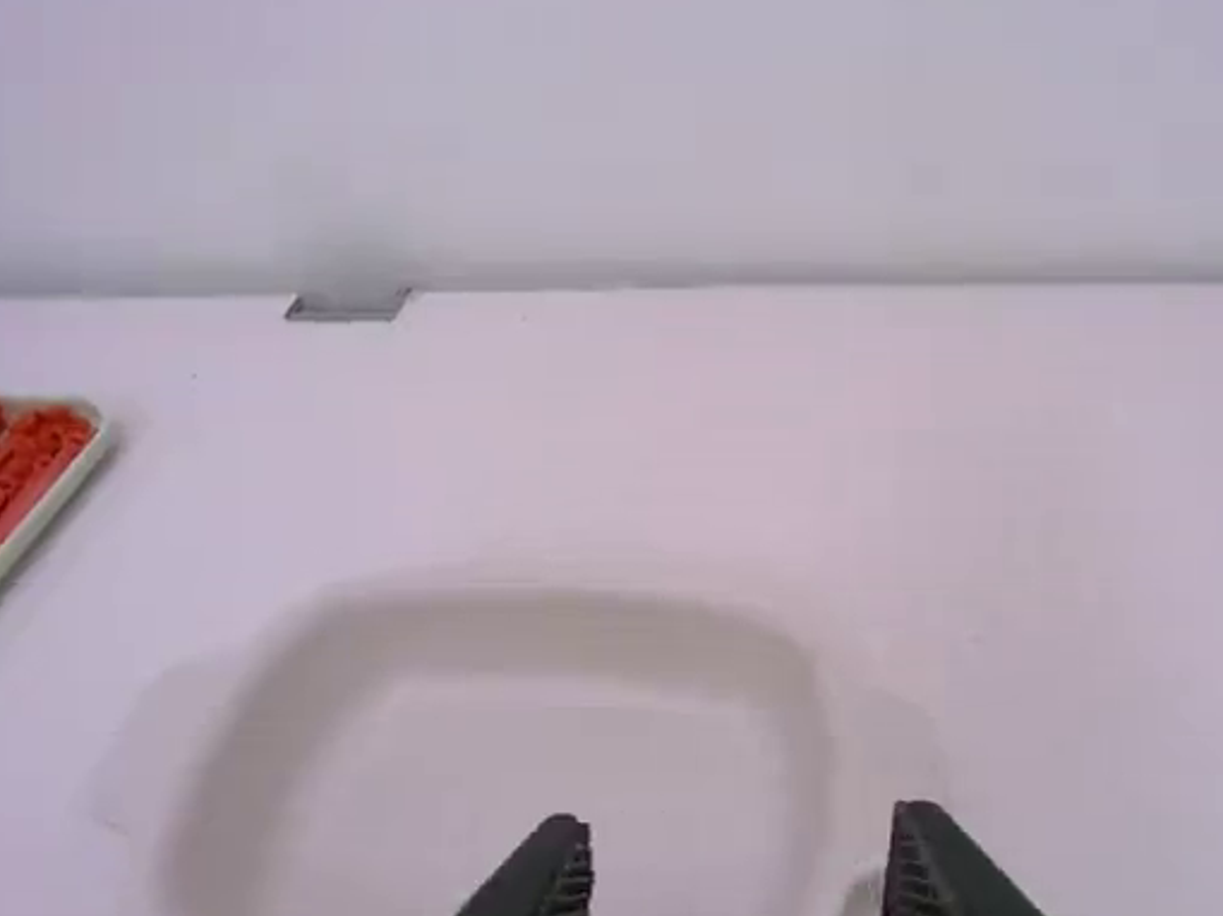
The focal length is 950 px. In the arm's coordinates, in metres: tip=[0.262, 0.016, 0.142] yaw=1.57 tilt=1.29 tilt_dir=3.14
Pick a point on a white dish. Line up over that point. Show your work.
White dish: pixel (353, 775)
Going straight down, the gripper lands: below the image
Error right in the image ≈ -0.130 m
Error up in the image ≈ 0.124 m
Image right, in the arm's axes = (cos(yaw), sin(yaw)) = (cos(1.57), sin(1.57)) = (0.001, 1.000)
Image up, in the arm's axes = (-sin(yaw), cos(yaw)) = (-1.000, 0.001)
Move = error right × image right + error up × image up = -0.130 × (0.001, 1.000) + 0.124 × (-1.000, 0.001) = (-0.124, -0.130) m
Goal = tip + move = (0.262, 0.016) + (-0.124, -0.130) = (0.138, -0.114) m
Length of the move = √((-0.124)² + (-0.130)²) = 0.180 m
Lined up to begin with (within 0.02 m)? 0.180 ≥ 0.02, so no
